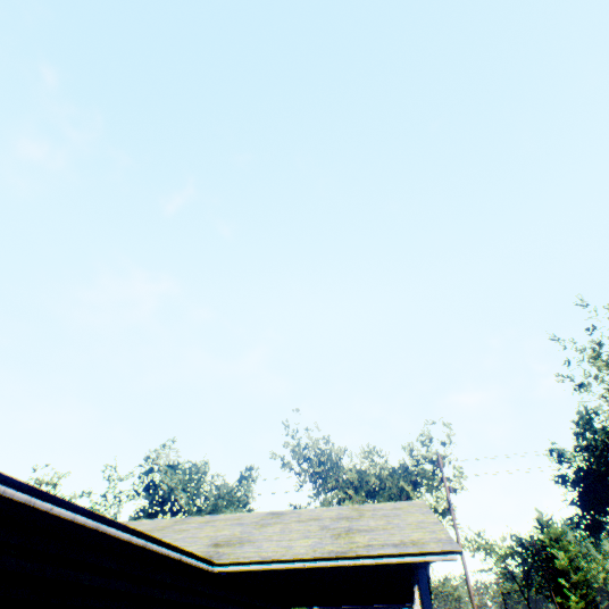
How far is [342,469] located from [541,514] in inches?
1616

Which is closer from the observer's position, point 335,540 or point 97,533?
point 97,533

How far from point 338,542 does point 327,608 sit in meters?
10.4

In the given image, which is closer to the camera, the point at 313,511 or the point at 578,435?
the point at 313,511

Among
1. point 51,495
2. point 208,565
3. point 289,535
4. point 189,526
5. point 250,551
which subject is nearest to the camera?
point 51,495

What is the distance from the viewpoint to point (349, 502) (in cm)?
3073

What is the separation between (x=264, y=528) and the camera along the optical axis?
9169 millimetres

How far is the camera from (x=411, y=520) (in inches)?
330

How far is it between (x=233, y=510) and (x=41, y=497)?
75.3 meters

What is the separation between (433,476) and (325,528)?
30.9 metres

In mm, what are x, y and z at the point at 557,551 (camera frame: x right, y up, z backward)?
(36479, -35635, -49252)

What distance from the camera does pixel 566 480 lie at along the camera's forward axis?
65.2 m

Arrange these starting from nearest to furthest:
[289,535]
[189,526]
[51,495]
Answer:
[51,495]
[289,535]
[189,526]

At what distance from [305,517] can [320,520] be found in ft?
3.14

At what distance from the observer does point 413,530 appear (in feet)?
24.4

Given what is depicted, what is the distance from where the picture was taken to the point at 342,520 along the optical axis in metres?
9.22

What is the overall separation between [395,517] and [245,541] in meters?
3.79

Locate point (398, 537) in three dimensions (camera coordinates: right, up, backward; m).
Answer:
(1.87, -4.62, -6.90)

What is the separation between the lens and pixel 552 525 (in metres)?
52.0

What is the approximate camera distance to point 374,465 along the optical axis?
4435 cm

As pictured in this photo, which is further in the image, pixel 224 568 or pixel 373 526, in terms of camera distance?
pixel 373 526

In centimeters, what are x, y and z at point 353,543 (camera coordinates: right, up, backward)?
(98, -465, -681)

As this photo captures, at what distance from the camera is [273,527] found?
9206mm
